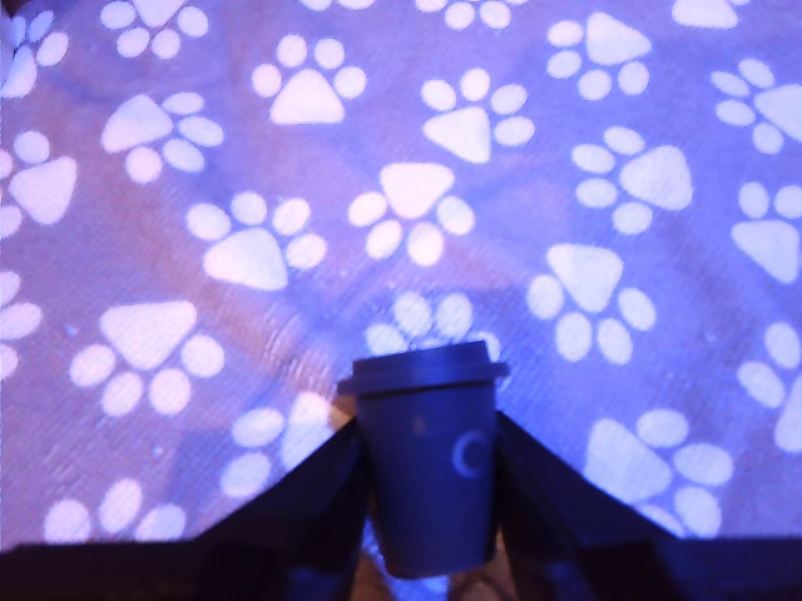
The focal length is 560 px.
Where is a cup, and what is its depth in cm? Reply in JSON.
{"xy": [424, 401], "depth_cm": 9.8}
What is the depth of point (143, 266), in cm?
14.5
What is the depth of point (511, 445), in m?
0.108
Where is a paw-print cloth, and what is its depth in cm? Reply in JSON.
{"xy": [260, 194], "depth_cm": 15.2}
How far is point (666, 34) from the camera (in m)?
0.171
